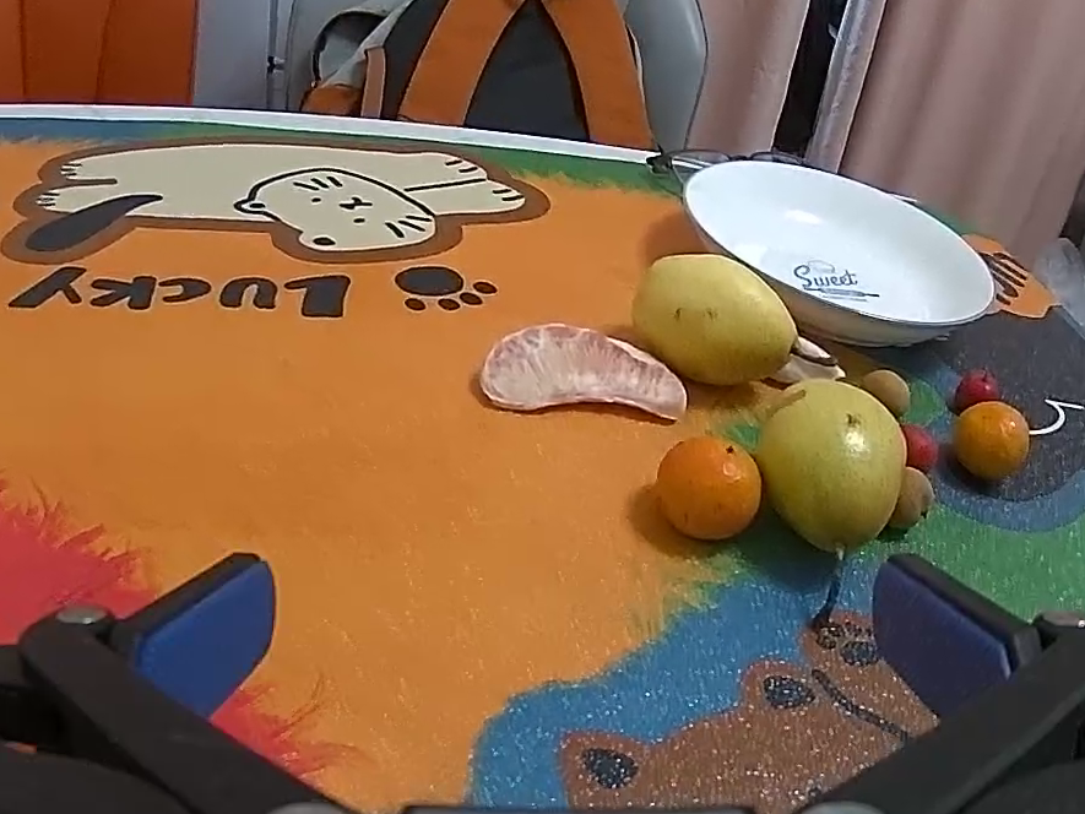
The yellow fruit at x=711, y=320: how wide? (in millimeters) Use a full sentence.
The width across the yellow fruit at x=711, y=320 works out to 78mm.
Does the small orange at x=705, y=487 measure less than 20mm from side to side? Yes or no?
No.
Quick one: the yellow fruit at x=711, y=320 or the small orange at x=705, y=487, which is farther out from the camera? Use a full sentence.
Of the small orange at x=705, y=487 and the yellow fruit at x=711, y=320, the more remote from the camera is the yellow fruit.
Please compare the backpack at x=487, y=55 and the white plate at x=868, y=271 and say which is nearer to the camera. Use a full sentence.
Between the backpack at x=487, y=55 and the white plate at x=868, y=271, the lens is nearest to the white plate.
